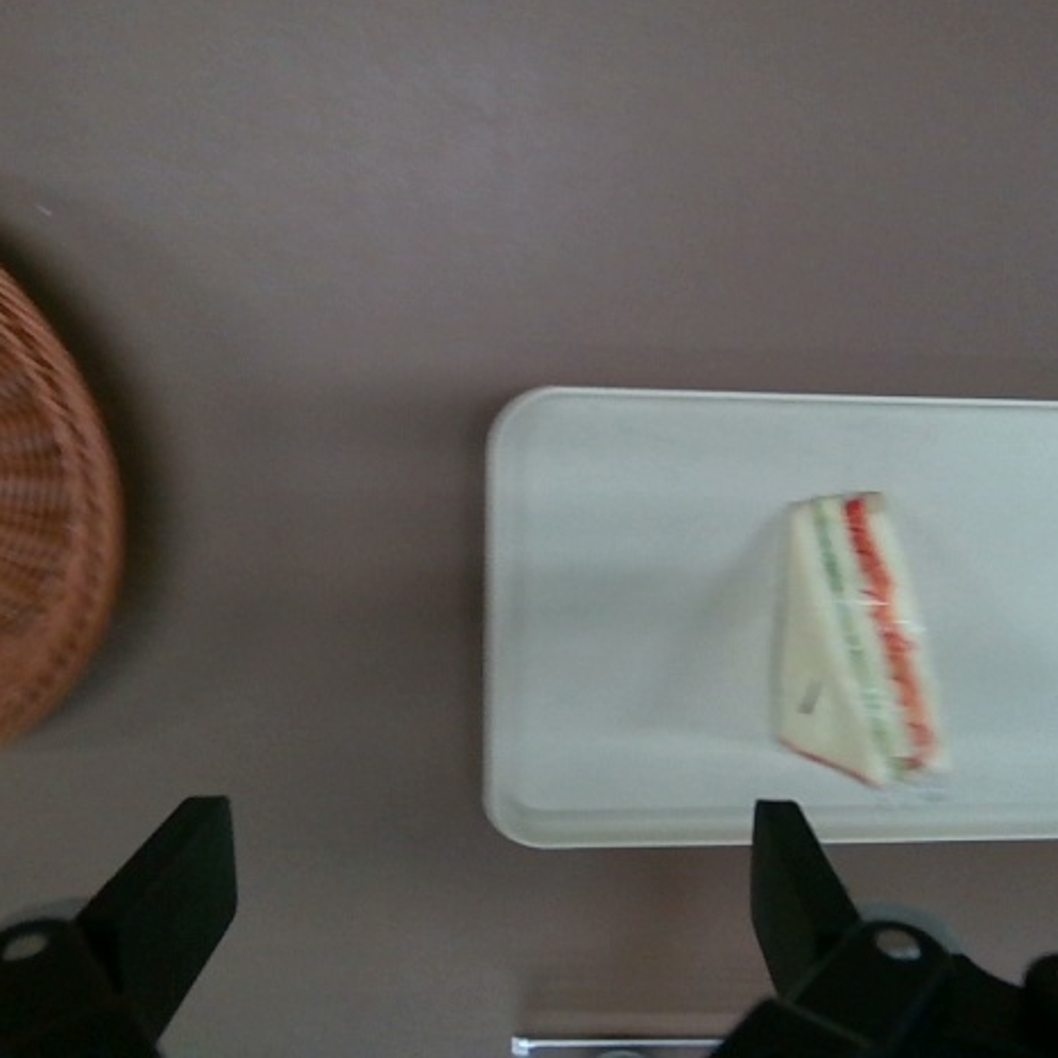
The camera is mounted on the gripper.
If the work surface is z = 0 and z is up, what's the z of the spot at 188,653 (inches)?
0.0
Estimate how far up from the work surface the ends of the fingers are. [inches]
11.7
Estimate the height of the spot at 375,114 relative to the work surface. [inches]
0.0
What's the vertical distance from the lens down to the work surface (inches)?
17.3
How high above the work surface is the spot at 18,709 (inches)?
2.3
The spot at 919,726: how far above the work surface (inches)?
3.7
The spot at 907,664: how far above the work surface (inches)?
2.9
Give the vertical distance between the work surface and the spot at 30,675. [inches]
2.1
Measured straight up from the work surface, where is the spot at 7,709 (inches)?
2.3
